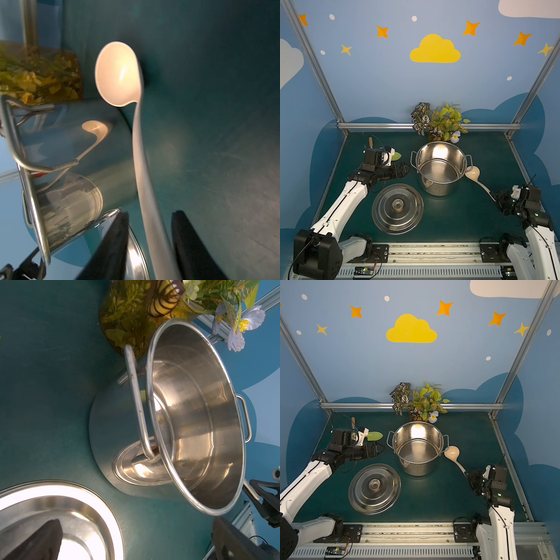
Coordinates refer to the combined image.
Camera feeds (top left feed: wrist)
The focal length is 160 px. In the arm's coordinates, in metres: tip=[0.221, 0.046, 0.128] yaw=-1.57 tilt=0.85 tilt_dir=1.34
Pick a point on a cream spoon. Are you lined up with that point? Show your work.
Cream spoon: pixel (119, 75)
Where the gripper would land, going straight down: (231, 160)
Offset right in the image ~ -0.169 m
Offset up in the image ~ 0.087 m
Image right, in the arm's axes = (cos(yaw), sin(yaw)) = (cos(-1.57), sin(-1.57)) = (0.001, -1.000)
Image up, in the arm's axes = (-sin(yaw), cos(yaw)) = (1.000, 0.001)
Move = offset right * image right + offset up * image up = -0.169 * (0.001, -1.000) + 0.087 * (1.000, 0.001) = (0.087, 0.169) m
New position = tip + move = (0.221, 0.046) + (0.087, 0.169) = (0.308, 0.215) m
Distance to move = sqrt(0.087**2 + 0.169**2) = 0.190 m
Lined up (within 0.02 m)? 0.190 >= 0.02, so no
